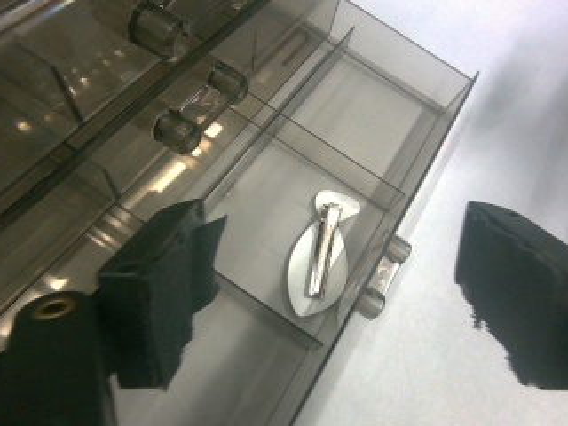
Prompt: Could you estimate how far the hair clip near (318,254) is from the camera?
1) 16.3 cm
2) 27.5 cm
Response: 1)

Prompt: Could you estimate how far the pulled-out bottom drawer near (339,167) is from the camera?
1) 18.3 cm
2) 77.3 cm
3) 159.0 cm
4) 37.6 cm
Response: 1)

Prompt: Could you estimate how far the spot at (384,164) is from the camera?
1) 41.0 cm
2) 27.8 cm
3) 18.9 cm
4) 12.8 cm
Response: 3)

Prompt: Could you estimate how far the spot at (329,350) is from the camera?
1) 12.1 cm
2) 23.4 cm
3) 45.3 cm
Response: 1)

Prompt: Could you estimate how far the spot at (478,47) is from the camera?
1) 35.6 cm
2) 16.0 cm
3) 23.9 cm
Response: 3)

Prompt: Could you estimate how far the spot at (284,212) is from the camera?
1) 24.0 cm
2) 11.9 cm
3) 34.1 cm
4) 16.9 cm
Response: 4)

